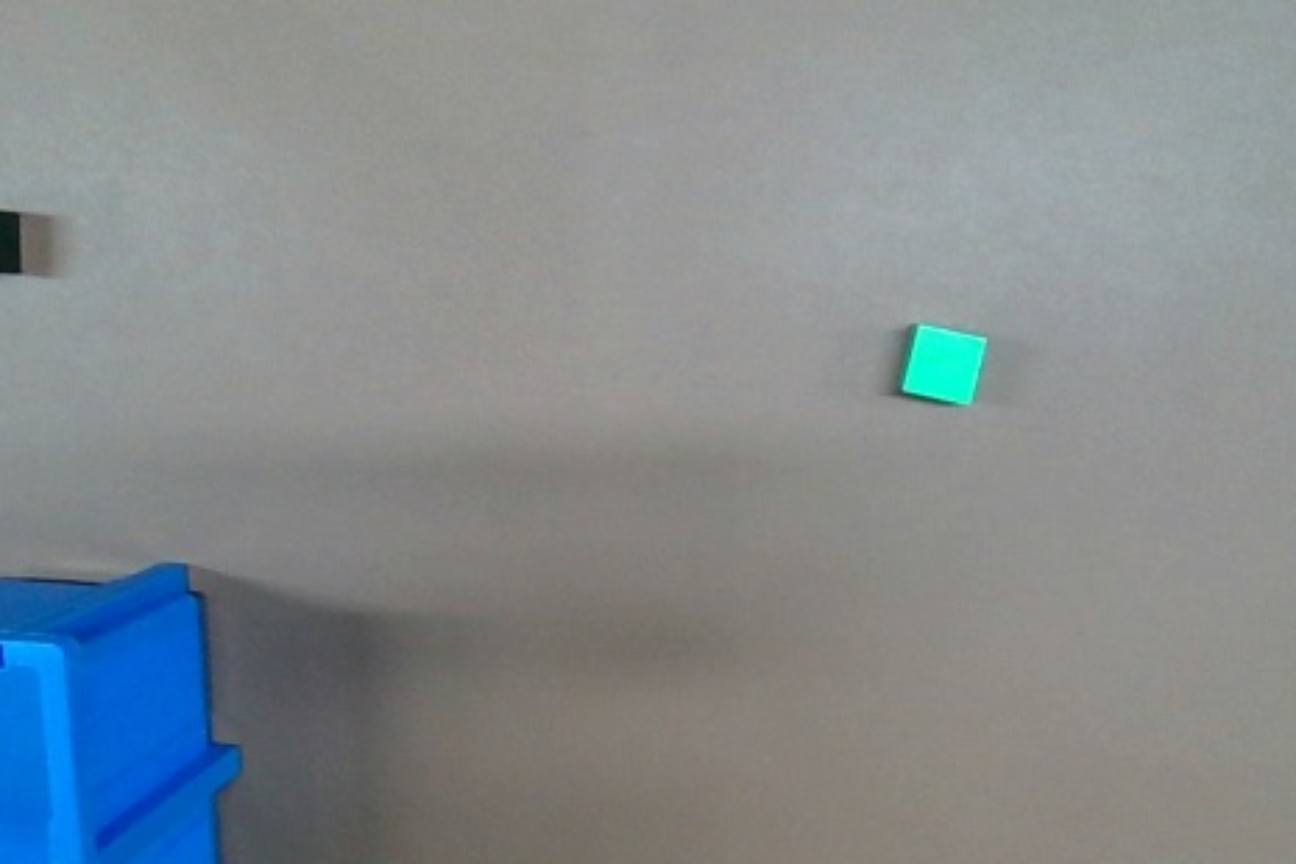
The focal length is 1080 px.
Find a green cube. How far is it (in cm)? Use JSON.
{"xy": [943, 366], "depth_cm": 55.2}
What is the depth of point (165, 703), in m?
0.615
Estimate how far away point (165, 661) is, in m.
0.613
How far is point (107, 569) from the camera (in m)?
0.661
